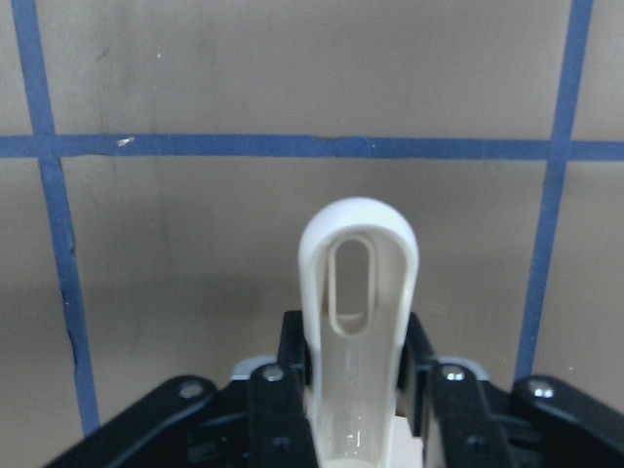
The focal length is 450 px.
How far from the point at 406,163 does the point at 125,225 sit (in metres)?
0.132

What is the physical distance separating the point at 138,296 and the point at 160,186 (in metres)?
0.056

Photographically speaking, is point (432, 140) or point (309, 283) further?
point (432, 140)

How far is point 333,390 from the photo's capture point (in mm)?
162

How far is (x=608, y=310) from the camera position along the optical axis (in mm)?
230

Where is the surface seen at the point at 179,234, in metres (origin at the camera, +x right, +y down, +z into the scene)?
(-0.064, 0.001, 0.211)

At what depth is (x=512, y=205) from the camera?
0.213m

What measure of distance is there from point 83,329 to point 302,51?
16.8 cm

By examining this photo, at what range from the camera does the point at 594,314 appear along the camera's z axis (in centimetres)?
23.0

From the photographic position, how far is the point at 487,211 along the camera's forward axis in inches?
8.41

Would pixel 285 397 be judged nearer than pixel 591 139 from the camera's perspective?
Yes

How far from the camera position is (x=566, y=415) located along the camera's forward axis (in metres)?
0.095

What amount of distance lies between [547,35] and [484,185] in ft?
0.226

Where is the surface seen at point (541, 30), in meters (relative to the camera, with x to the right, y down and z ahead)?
(0.097, -0.087, 0.194)

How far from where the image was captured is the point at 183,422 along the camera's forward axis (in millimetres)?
94

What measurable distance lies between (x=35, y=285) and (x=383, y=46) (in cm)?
19.4

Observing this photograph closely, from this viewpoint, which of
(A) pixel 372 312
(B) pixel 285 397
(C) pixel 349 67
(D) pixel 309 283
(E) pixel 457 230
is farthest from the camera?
(E) pixel 457 230

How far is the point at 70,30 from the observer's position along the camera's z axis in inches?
7.34

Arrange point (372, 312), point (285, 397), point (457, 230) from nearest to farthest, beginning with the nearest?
point (285, 397) < point (372, 312) < point (457, 230)

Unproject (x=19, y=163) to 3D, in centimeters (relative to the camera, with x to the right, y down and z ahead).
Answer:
(-13.2, -3.1, 19.9)

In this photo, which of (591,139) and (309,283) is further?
(591,139)

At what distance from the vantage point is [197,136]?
7.85 inches
